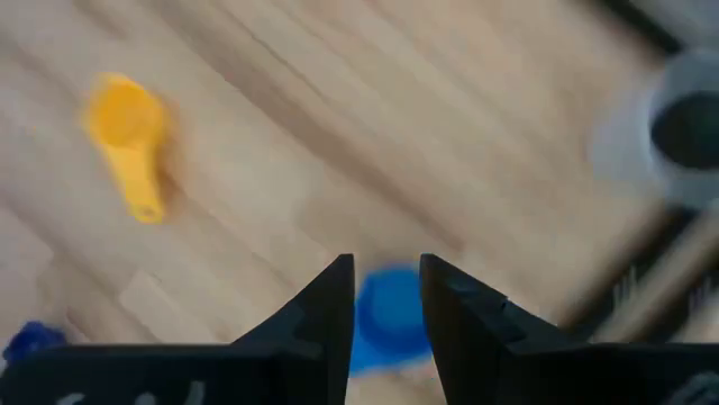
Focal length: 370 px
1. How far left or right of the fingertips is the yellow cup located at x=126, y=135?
left: 23.5cm
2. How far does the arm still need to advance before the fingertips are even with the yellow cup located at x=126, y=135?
25.6cm
